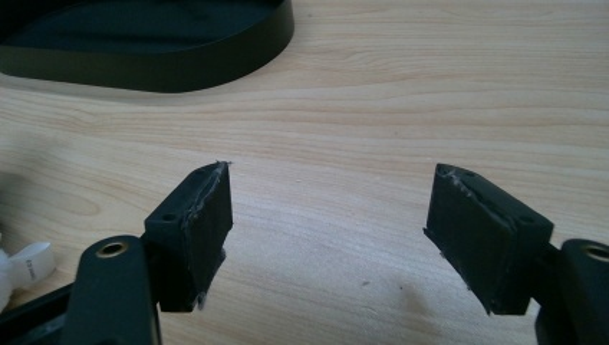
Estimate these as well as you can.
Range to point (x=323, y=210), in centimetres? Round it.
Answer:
approximately 14 cm
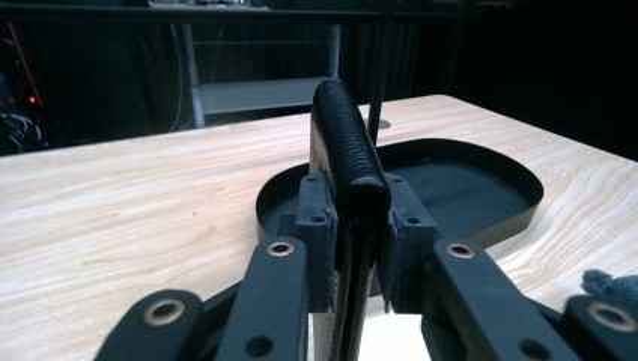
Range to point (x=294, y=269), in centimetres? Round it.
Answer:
approximately 6 cm
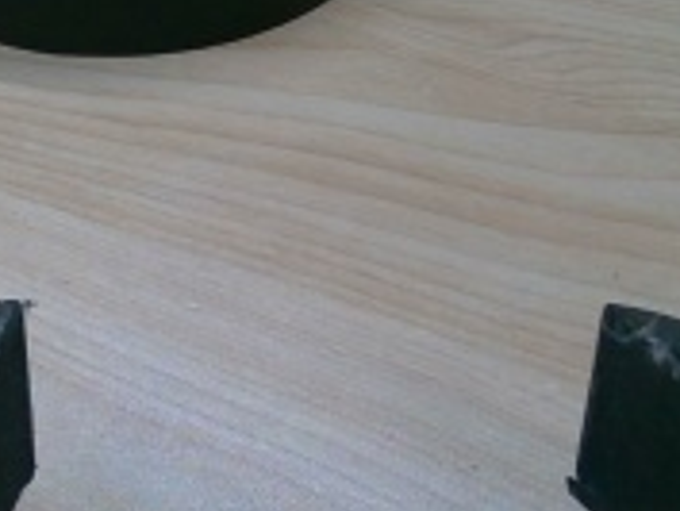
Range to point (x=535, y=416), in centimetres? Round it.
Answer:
approximately 15 cm
